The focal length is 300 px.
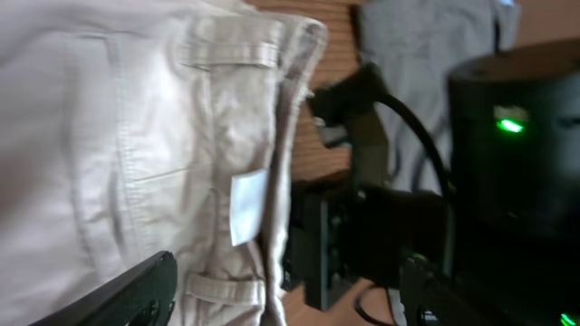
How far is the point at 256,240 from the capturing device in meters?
0.209

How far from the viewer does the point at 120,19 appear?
0.175 m

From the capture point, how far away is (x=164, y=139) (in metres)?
0.200

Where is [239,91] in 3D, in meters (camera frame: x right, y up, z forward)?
(-0.037, 0.053, 0.211)

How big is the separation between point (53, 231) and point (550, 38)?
83.4 cm

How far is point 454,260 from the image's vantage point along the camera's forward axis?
0.136 meters

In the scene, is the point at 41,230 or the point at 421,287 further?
the point at 41,230

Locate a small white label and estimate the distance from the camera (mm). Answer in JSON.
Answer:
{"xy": [248, 207], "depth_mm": 196}

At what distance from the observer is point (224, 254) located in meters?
0.225

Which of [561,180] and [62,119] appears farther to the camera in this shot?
[62,119]

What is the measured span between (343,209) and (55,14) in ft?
0.614

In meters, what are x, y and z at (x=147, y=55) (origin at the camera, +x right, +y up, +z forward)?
(-0.092, 0.069, 0.187)

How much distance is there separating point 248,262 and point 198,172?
76 millimetres

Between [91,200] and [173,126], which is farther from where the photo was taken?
[173,126]

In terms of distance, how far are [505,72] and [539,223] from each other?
2.21 inches

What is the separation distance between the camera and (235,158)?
8.50 inches

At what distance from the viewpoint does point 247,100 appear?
21.1cm

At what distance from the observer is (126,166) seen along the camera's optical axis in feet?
0.610
